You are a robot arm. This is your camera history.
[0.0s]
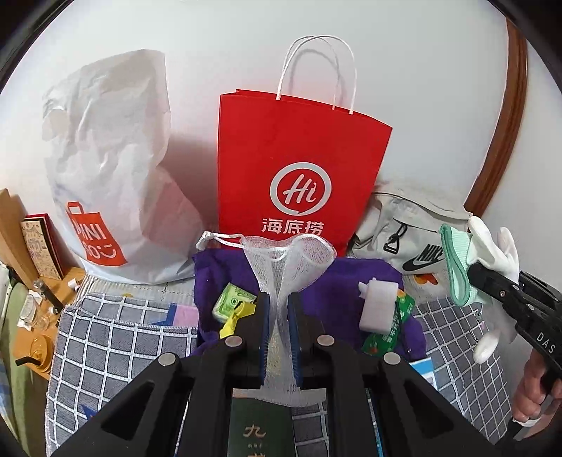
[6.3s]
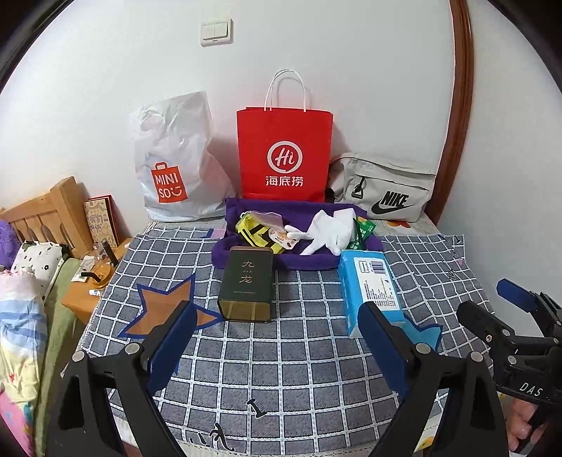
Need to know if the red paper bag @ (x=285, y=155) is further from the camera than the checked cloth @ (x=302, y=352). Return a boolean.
True
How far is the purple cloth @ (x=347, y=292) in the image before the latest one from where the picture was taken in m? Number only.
0.359
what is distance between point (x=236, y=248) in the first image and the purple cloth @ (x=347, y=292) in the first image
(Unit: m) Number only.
0.207
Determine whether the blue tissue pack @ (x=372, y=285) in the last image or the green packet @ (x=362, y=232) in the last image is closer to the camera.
blue tissue pack
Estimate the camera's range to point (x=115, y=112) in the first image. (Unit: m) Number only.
0.125
